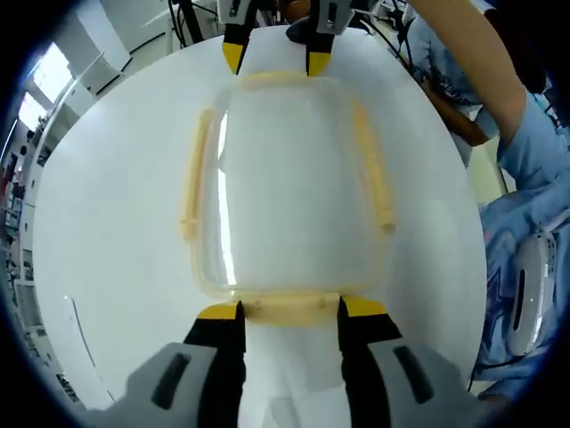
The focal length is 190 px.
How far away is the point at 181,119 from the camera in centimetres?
16.0

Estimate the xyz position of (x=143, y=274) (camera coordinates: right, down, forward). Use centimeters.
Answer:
(-13.0, 5.5, 12.3)

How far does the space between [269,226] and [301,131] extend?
85mm

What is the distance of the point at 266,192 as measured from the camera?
0.451ft

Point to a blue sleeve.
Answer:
(533, 177)

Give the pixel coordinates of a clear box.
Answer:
(289, 188)

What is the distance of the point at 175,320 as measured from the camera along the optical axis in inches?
4.49

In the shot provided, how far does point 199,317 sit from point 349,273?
0.099 meters

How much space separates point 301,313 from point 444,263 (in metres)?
0.133

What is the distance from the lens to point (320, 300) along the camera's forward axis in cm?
10.5

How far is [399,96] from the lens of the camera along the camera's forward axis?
0.165m

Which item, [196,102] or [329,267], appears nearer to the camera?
[329,267]

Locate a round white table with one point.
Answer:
(107, 205)

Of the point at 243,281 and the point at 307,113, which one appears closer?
the point at 243,281

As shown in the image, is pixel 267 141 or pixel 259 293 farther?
pixel 267 141

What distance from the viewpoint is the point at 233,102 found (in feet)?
0.529

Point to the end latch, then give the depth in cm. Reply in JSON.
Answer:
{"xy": [288, 308], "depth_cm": 10.5}

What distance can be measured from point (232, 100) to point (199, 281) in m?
0.172

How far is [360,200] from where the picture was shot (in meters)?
0.135

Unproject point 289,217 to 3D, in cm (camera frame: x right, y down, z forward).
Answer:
(-0.1, 0.3, 13.3)

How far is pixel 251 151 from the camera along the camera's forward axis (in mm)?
146
